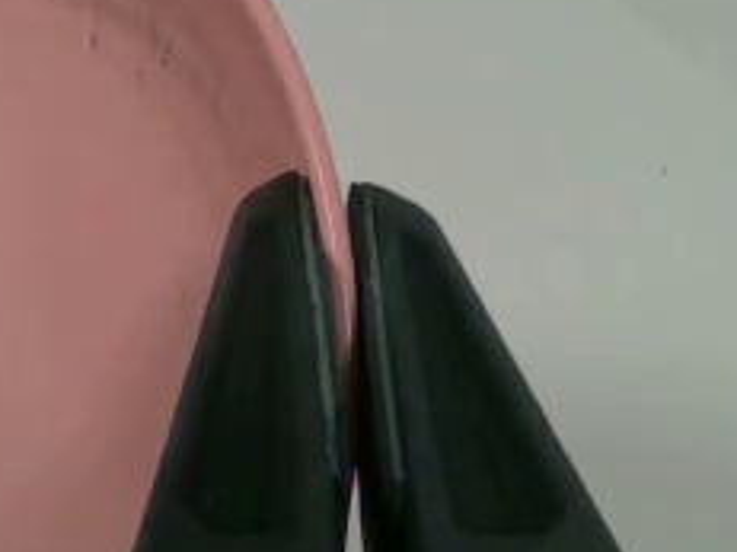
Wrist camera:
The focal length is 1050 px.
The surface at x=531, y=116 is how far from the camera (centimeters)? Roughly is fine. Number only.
53

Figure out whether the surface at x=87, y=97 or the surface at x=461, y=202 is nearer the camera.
surface at x=87, y=97

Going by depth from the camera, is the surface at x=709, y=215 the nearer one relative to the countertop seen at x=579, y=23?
Yep.

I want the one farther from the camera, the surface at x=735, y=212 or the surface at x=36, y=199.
surface at x=735, y=212

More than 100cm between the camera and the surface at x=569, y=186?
Nope.

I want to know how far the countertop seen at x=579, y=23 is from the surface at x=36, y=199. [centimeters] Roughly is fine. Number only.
45

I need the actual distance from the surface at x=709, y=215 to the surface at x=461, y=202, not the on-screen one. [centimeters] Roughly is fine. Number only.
11

